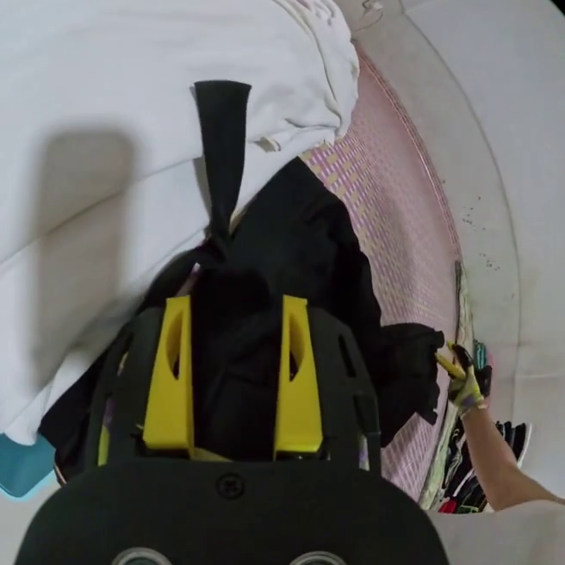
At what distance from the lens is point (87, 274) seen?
0.430 ft

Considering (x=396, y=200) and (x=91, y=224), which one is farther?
(x=396, y=200)

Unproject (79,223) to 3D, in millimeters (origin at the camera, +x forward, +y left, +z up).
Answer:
(119, 129, 41)

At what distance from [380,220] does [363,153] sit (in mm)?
241

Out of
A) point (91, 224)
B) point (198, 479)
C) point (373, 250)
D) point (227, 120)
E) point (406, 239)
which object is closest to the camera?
point (198, 479)

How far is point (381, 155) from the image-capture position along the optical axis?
868 mm

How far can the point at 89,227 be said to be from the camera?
12.6 cm

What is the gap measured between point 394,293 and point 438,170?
5.334 feet

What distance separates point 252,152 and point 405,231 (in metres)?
0.77

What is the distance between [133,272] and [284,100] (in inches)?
9.55

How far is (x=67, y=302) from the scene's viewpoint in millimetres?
120

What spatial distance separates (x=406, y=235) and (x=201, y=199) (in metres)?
0.84

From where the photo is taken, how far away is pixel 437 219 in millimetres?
1522

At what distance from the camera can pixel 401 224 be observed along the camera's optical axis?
32.75 inches

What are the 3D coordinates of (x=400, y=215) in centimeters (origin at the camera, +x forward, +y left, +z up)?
(84.2, -44.1, 24.7)

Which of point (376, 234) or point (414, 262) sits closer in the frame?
point (376, 234)

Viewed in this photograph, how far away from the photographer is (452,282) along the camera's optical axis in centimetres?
157.4

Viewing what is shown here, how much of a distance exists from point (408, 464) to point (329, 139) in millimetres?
1044

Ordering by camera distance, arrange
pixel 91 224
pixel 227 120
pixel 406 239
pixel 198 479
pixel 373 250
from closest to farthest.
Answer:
pixel 198 479 < pixel 91 224 < pixel 227 120 < pixel 373 250 < pixel 406 239

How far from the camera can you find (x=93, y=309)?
5.51 inches

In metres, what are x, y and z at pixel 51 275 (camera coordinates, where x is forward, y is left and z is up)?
(0.107, 0.143, 0.007)

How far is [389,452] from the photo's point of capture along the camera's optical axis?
571 mm

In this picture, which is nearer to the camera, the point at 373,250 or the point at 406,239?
the point at 373,250
